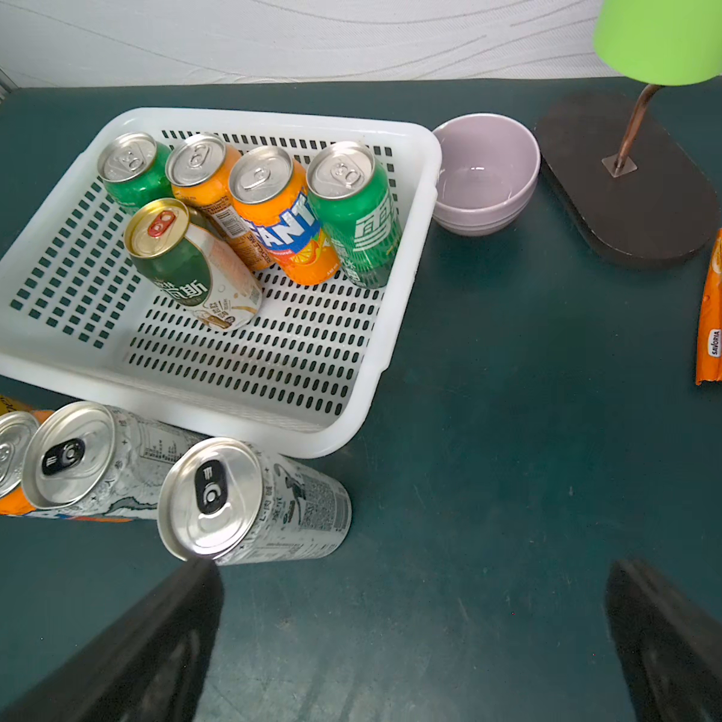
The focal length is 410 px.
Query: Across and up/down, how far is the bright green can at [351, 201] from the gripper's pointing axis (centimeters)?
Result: left 4.2, up 4.7
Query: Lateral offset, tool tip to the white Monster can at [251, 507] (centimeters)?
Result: left 7.5
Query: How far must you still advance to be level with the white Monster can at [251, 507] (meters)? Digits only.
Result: 0.080
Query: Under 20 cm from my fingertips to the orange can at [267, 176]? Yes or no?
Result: no
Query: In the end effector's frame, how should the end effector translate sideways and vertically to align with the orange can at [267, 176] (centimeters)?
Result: left 11.2, up 6.2
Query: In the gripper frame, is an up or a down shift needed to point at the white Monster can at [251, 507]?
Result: down
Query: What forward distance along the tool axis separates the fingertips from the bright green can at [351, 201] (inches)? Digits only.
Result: 10.2
